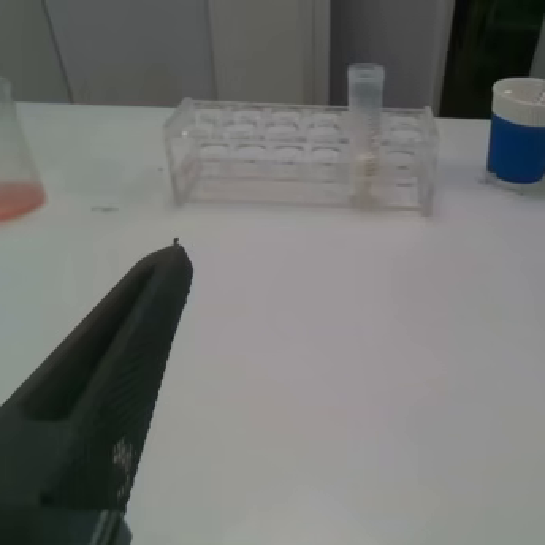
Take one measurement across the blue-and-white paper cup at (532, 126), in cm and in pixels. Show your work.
Physical size ≈ 10.3 cm
Endpoints: (528, 182), (536, 78)
Apparent size = √((536 − 528)² + (182 − 78)²) = 104 px
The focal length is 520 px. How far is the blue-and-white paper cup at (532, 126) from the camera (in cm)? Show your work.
Depth = focal length × physical size / apparent size = 520 × 10.3 / 104 = 51.5 cm
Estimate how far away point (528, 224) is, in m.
0.468
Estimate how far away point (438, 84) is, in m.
1.191
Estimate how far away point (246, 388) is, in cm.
31.5
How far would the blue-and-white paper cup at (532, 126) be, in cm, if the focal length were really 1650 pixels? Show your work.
Depth = focal length × physical size / apparent size = 1650 × 10.3 / 104 = 163.4 cm
